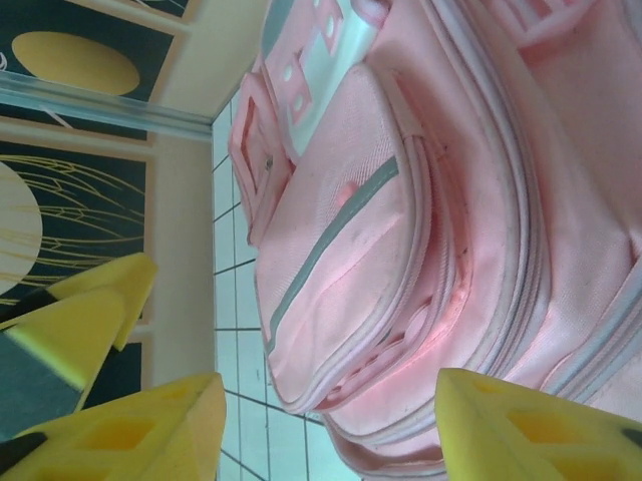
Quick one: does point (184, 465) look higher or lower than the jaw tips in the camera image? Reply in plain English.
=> Point (184, 465) is lower in the camera image.
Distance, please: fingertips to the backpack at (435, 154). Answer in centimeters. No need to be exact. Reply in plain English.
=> Distance is 11 cm.
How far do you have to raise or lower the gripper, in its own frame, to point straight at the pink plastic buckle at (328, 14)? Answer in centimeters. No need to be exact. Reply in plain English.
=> Go 9 cm up.
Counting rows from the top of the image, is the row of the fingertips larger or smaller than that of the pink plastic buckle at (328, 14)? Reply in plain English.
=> The row number is larger for the fingertips.
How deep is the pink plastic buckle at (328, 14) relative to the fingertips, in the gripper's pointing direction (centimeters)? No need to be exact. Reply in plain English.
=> 22 cm forward.
